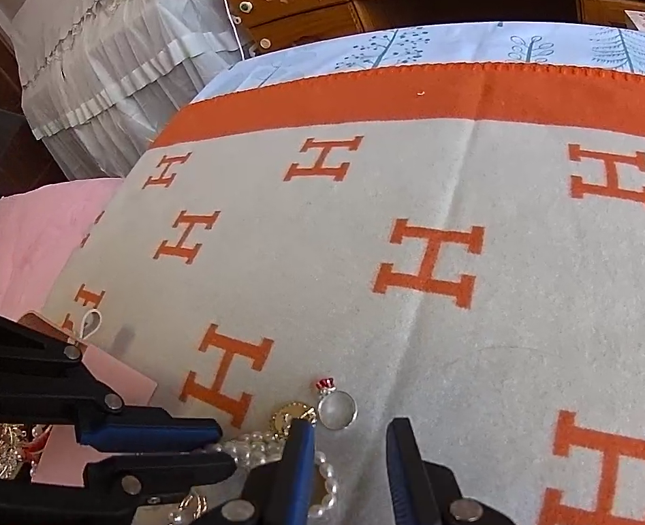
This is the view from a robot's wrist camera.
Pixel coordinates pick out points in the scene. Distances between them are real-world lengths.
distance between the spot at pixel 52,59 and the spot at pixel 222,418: 190.6 centimetres
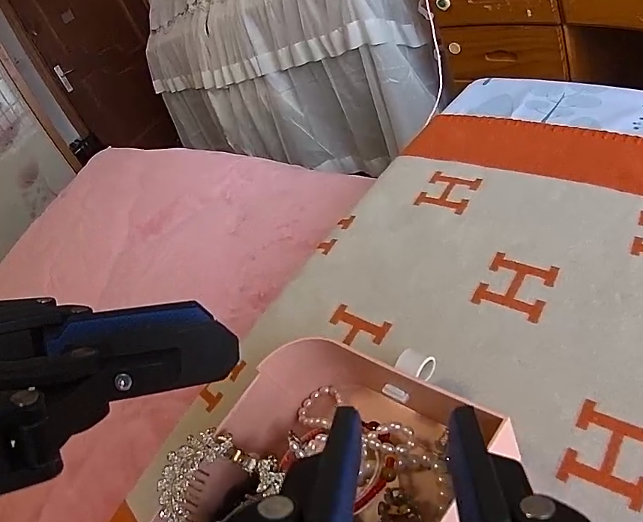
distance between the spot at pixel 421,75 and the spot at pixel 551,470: 117.8 centimetres
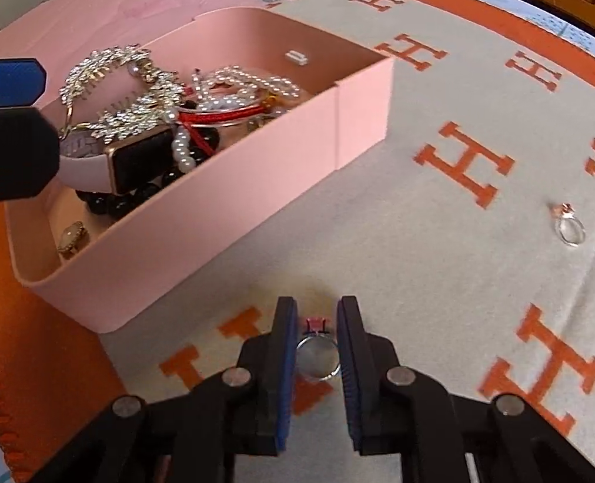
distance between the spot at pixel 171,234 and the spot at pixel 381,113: 11.2 centimetres
